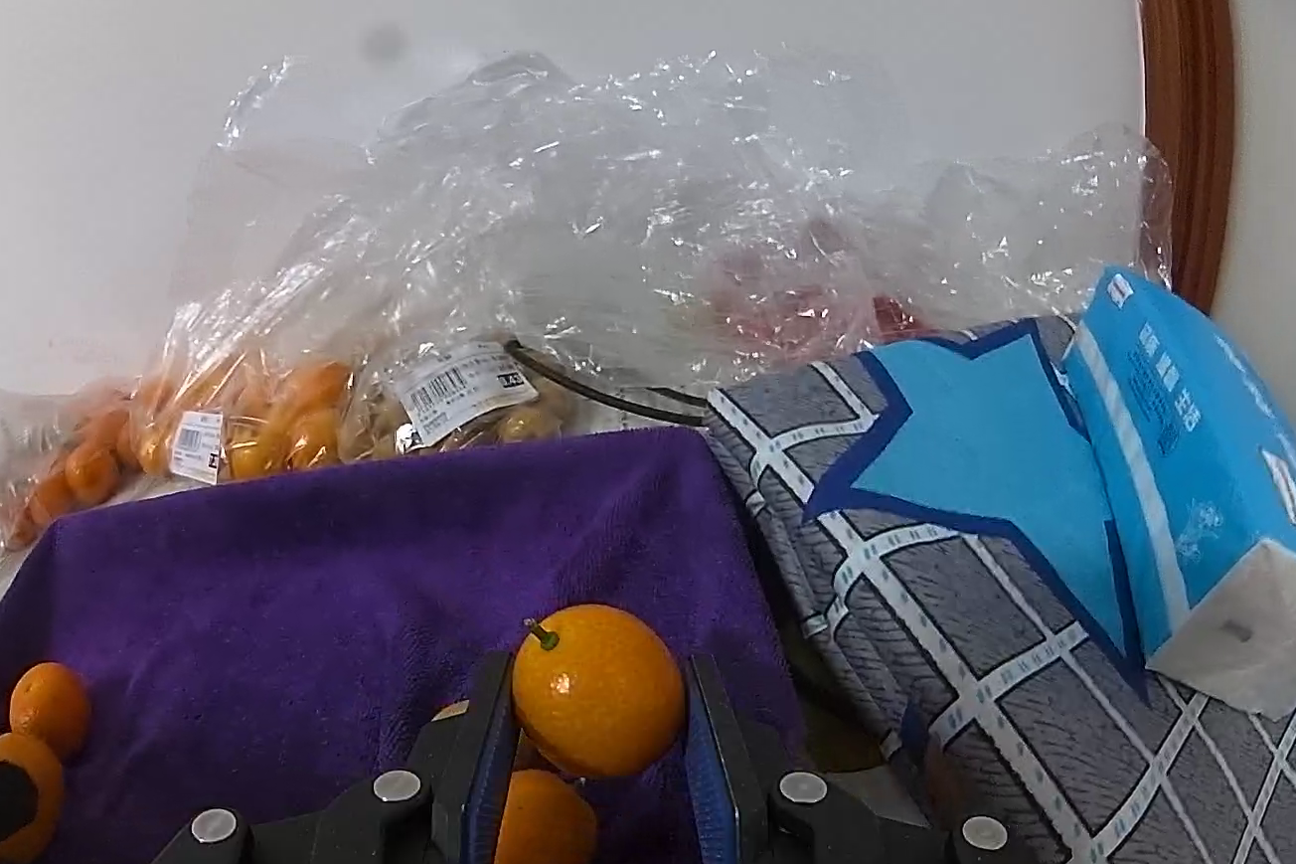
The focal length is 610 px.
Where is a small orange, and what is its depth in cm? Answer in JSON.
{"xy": [596, 684], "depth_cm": 9.8}
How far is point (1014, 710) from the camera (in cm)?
9.9
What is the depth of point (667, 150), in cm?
26.6
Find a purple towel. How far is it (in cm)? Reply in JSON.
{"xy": [265, 644], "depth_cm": 19.7}
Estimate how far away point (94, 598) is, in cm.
21.7
